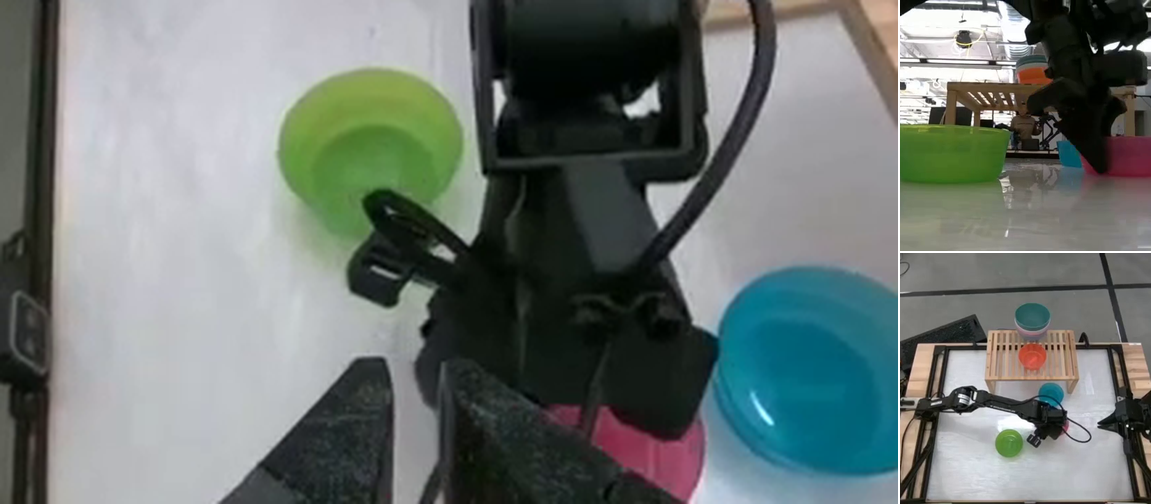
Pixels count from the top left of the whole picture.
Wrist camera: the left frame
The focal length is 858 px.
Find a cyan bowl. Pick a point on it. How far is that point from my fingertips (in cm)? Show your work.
Where the fingertips would meet: at (425, 396), depth ≈ 10.9 cm
Cyan bowl: at (830, 367), depth ≈ 50.4 cm
Ahead = object depth - fingertip depth = 50.4 - 10.9 = 39.5 cm
Right of the fingertips ≈ 27.9 cm
Down from the fingertips ≈ 5.1 cm
Straight-line distance = sqrt(ahead^2 + right^2 + down^2) = sqrt(39.5^2 + 27.9^2 + 5.1^2) = 48.6 cm
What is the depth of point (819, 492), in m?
0.489
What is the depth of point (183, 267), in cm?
60.1
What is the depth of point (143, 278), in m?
0.600
